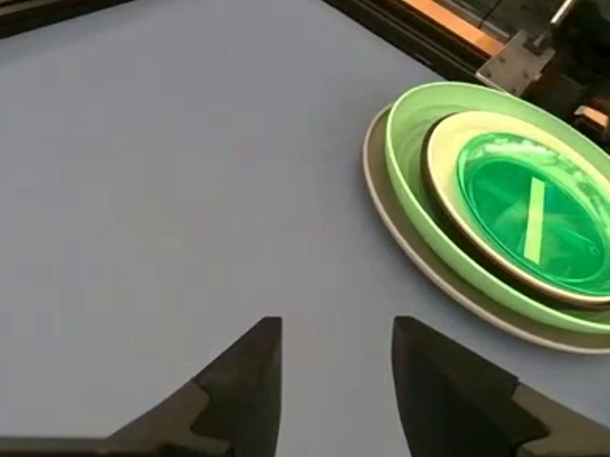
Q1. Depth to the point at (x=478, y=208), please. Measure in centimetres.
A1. 38.7cm

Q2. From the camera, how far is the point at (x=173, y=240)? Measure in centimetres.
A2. 30.3cm

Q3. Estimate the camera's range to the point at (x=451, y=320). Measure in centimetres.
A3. 33.3cm

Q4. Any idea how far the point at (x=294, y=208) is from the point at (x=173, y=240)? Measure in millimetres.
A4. 90mm

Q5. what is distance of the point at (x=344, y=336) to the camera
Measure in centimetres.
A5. 29.8cm

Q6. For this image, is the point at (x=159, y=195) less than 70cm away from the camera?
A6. Yes

